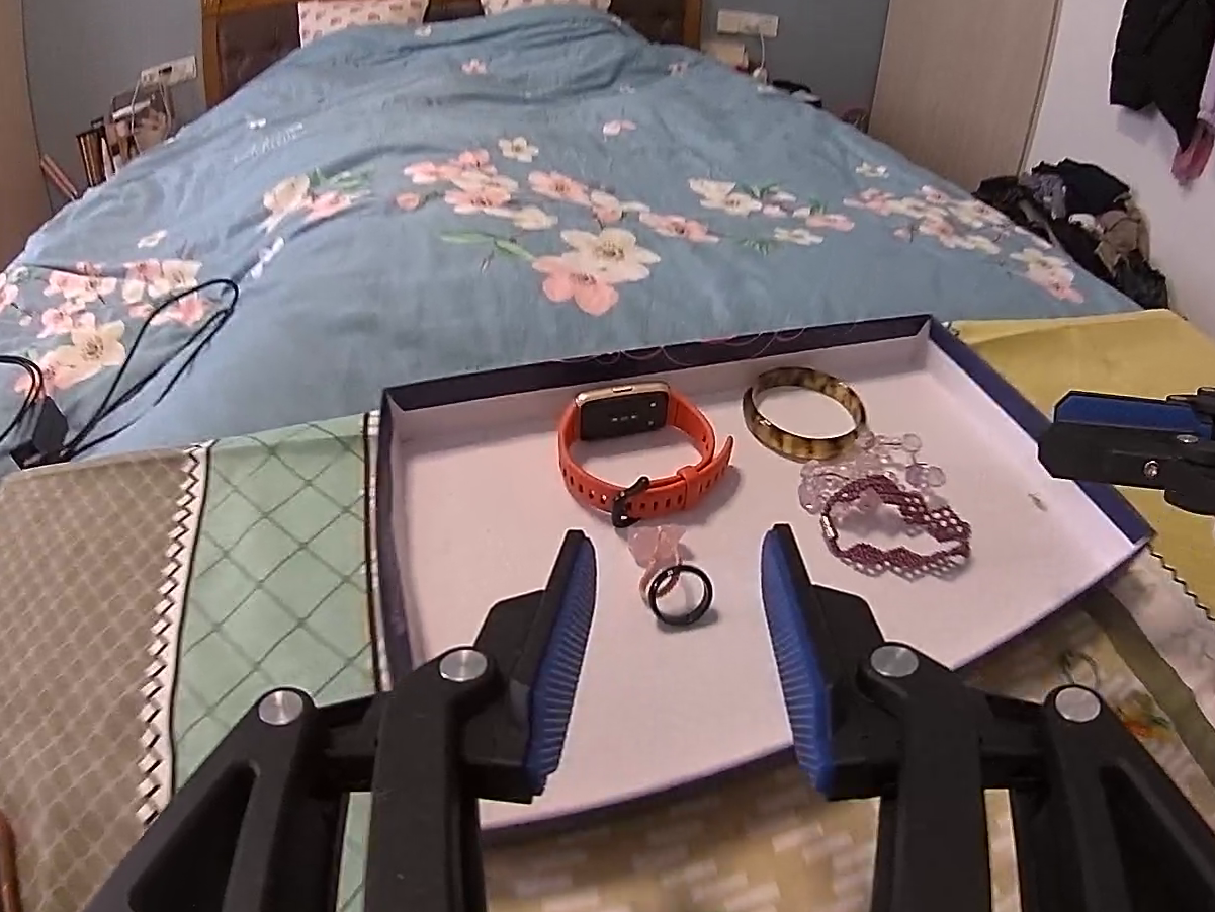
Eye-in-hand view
| the orange watch distance from lens | 271 mm |
| depth of the white tray | 243 mm |
| the orange watch at x=632, y=408 ↔ the white tray at x=475, y=500 distance | 78 mm |
| gripper opening for the orange watch | 68 mm |
